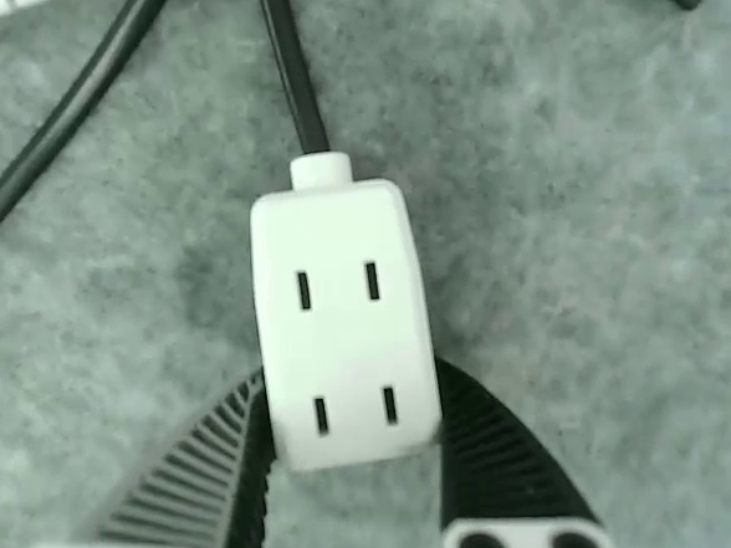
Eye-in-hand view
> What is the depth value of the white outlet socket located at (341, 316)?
It's about 100mm away.
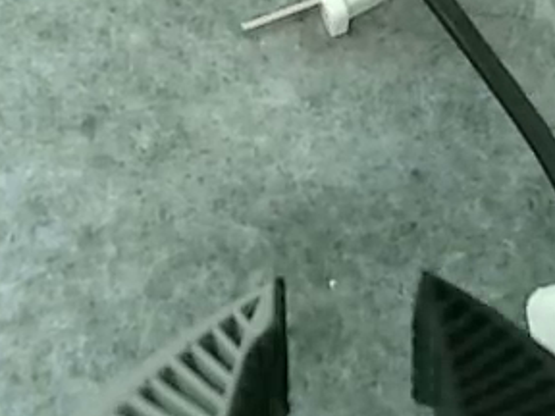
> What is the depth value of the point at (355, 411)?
It's about 156mm away.
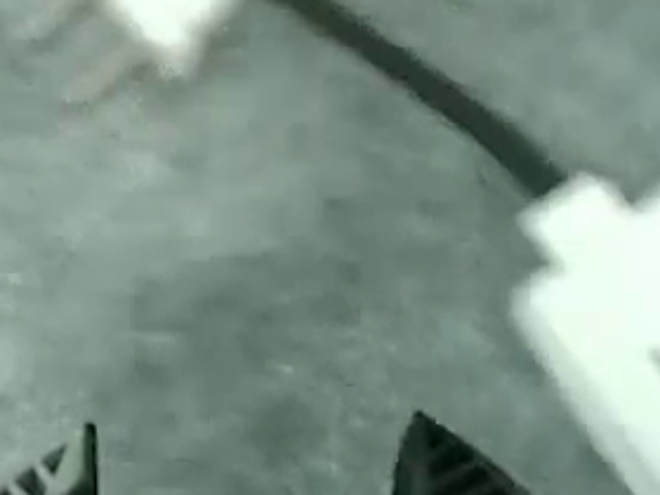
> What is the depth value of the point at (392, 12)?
It's about 129mm away.
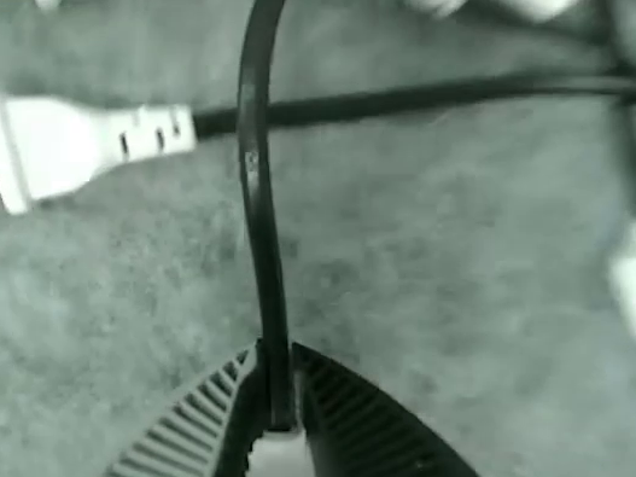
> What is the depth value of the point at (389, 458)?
It's about 84mm away.
